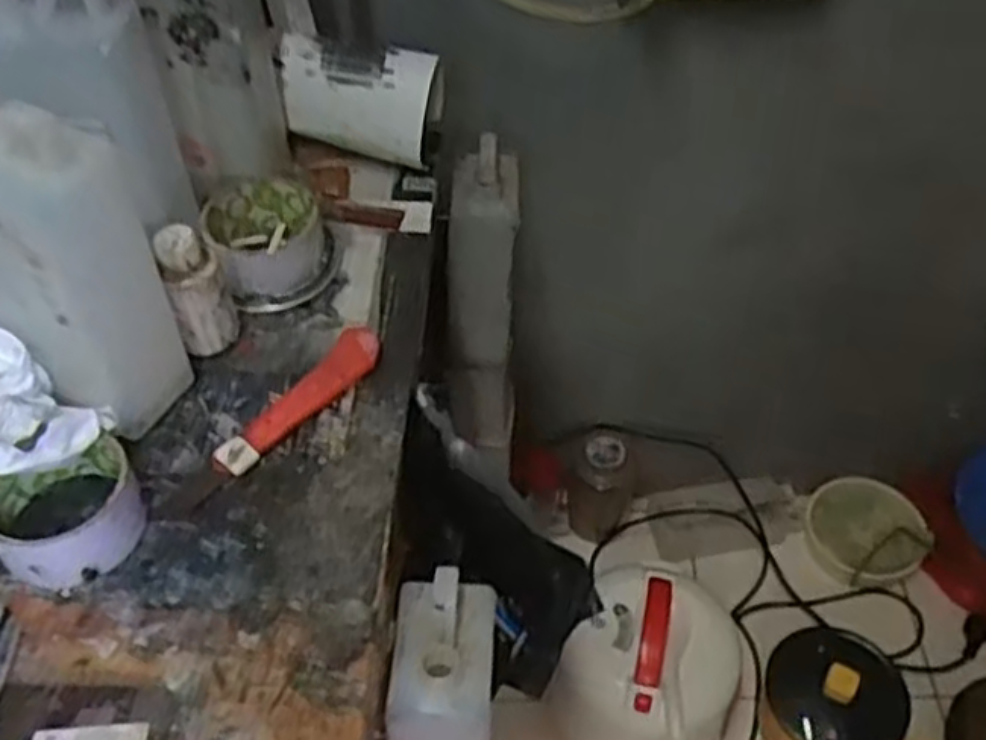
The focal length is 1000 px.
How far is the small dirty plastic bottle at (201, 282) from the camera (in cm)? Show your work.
Opposite edges: (172, 223), (216, 355)
True size across the view ≈ 9.1 cm
Apparent size = sqrt((216 - 172)^2 + (355 - 223)^2) = 139 px
Depth = focal length * true size / apparent size = 1000 * 9.1 / 139 = 65.5 cm
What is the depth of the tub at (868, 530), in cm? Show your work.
Opposite edges: (805, 534), (933, 535)
True size across the view ≈ 18.8 cm
Apparent size = sqrt((933 - 805)^2 + (535 - 534)^2) = 128 px
Depth = focal length * true size / apparent size = 1000 * 18.8 / 128 = 146.9 cm
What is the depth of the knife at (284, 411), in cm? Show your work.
Opposite edges: (176, 517), (376, 333)
True size across the view ≈ 17.3 cm
Apparent size = sqrt((376 - 176)^2 + (517 - 333)^2) = 272 px
Depth = focal length * true size / apparent size = 1000 * 17.3 / 272 = 63.6 cm
